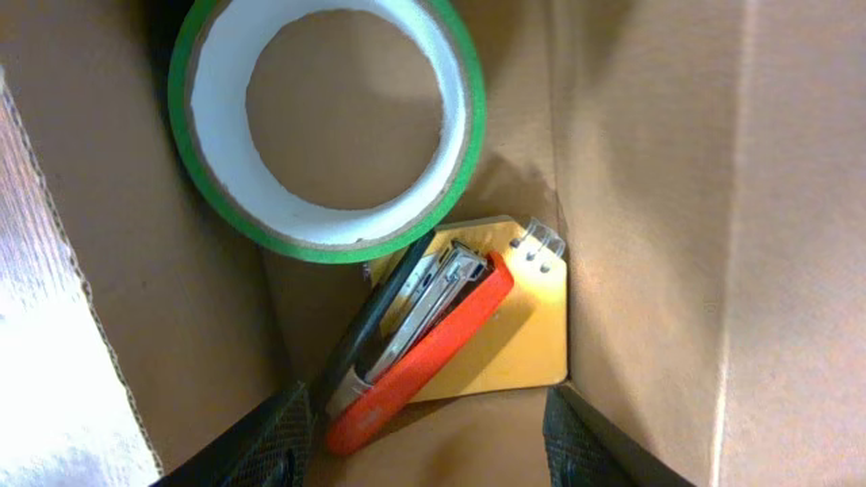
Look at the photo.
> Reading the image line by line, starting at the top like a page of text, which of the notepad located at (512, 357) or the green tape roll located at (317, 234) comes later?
the notepad
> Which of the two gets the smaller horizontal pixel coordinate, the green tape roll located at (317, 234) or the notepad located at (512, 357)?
the green tape roll
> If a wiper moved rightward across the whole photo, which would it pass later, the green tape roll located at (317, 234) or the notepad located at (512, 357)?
the notepad
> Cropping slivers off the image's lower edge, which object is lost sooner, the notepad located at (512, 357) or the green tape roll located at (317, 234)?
the notepad
